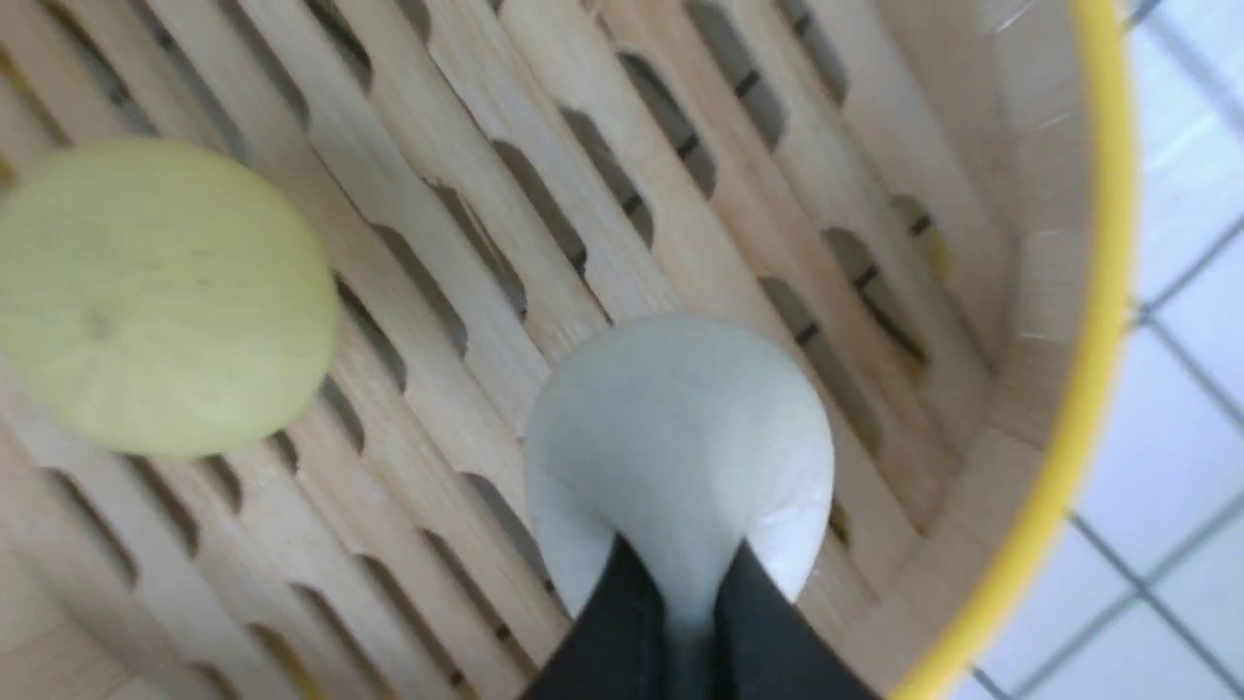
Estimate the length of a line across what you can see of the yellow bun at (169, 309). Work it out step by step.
Actual size ≈ 5.3 cm
Edges: (169, 141), (169, 456)
Apparent size = 456 − 141 = 315 px
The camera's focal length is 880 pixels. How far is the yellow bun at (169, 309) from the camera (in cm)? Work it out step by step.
Distance = focal length × actual size ÷ apparent size = 880 × 5.3 ÷ 315 = 14.8 cm
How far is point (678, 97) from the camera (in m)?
0.171
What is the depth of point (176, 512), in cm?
18.6
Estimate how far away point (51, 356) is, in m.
0.141
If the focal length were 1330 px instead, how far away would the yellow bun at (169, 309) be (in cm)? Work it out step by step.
Distance = focal length × actual size ÷ apparent size = 1330 × 5.3 ÷ 315 = 22.4 cm
